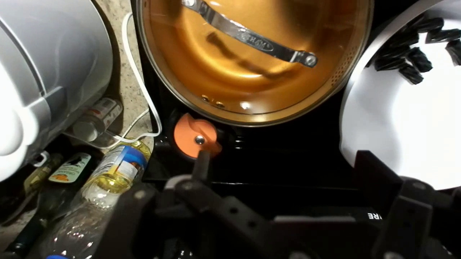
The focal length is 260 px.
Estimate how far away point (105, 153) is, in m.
0.596
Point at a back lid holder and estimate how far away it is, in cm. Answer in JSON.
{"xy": [191, 135], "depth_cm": 31.0}
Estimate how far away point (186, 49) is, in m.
0.390
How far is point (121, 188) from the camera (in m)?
0.500
